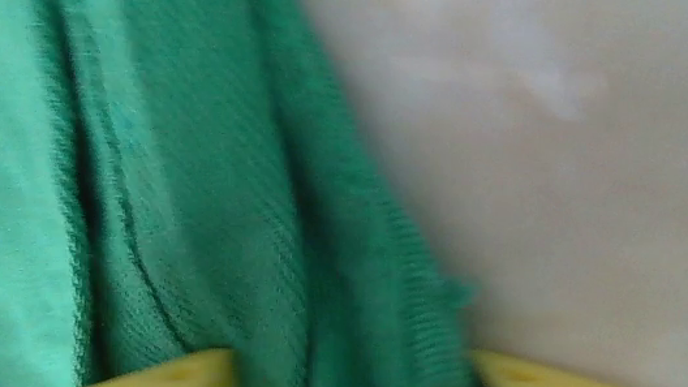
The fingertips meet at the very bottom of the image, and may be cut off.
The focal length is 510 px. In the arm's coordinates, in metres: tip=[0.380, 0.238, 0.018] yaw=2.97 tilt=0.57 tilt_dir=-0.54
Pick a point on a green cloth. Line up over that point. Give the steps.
Green cloth: pixel (157, 188)
Spot straight below the gripper: (350, 373)
Error right in the picture ≈ -0.028 m
Error up in the picture ≈ 0.036 m
Picture right, in the arm's axes = (cos(yaw), sin(yaw)) = (cos(2.97), sin(2.97)) = (-0.985, 0.171)
Picture up, in the arm's axes = (-sin(yaw), cos(yaw)) = (-0.171, -0.985)
Move = error right * picture right + error up * picture up = -0.028 * (-0.985, 0.171) + 0.036 * (-0.171, -0.985) = (0.021, -0.040) m
New position = tip + move = (0.380, 0.238) + (0.021, -0.040) = (0.401, 0.198) m
Distance to move = sqrt(0.021^2 + (-0.040)^2) = 0.045 m
Lined up before the move (within 0.02 m)? 0.045 >= 0.02, so no
